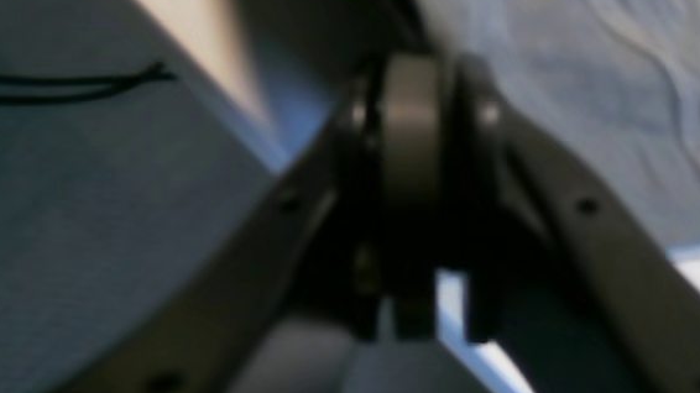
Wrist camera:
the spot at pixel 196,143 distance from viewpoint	39.0 inches.
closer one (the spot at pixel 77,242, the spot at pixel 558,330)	The spot at pixel 558,330.
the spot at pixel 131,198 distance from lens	35.8 inches.
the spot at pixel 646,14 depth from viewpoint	9.4 inches.
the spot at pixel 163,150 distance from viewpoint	37.8 inches.
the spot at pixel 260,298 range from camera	2.8 inches.
